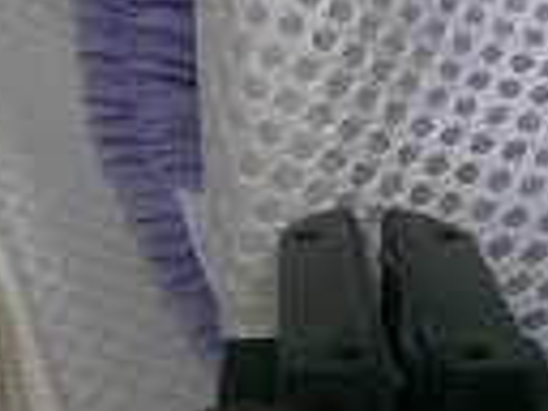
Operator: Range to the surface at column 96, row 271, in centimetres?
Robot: Maybe 15.7 centimetres.
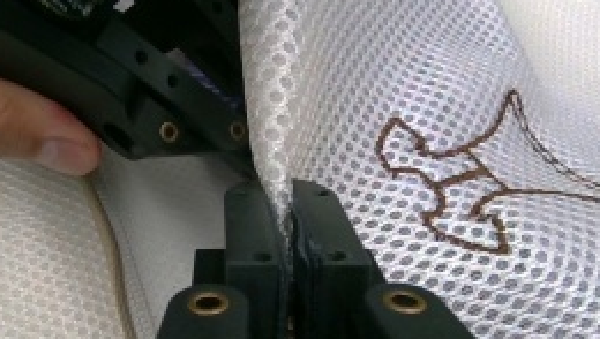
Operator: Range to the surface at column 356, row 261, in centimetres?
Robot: Maybe 7.7 centimetres.
